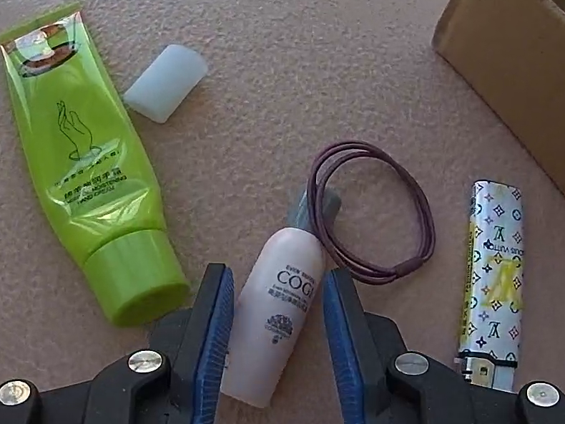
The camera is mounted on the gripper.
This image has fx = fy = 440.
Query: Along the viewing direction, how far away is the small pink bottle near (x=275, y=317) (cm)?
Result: 11.6 cm.
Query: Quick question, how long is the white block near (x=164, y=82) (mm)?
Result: 32 mm.
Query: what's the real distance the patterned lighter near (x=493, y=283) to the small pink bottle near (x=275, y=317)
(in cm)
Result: 7.7 cm.
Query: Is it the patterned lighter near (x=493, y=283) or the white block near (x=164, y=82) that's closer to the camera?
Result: The patterned lighter.
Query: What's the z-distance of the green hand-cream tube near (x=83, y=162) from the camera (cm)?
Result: 14.2 cm.
